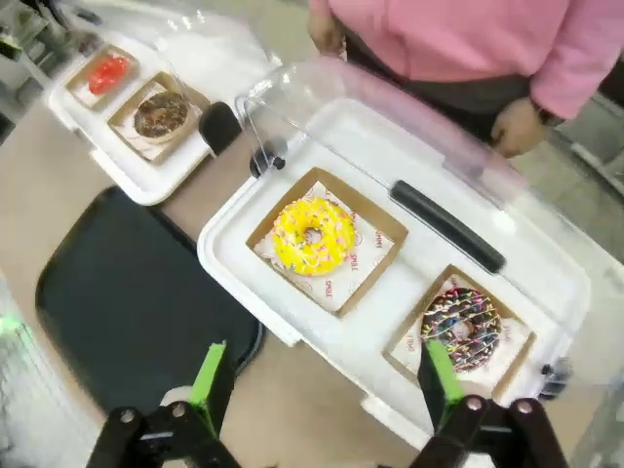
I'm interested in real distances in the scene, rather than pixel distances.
How far do you reckon point 272,256 is from point 158,131?
Answer:
293 millimeters.
Between point 272,256 and point 393,437, what's closest to the camera?
Answer:
Point 393,437.
What's the length of the vector from point 516,283 to point 477,307?
Answer:
58 millimeters.
What is the distance between the camera and point 329,415?
Answer:
363 millimeters.
Hey, which is nearer the camera, point 516,283 or point 158,131?
Answer:
Point 516,283.
Depth to point 477,307, please.
Answer:
336 millimeters.
Depth of point 476,347 from the viewer?
Answer:
324 millimeters.
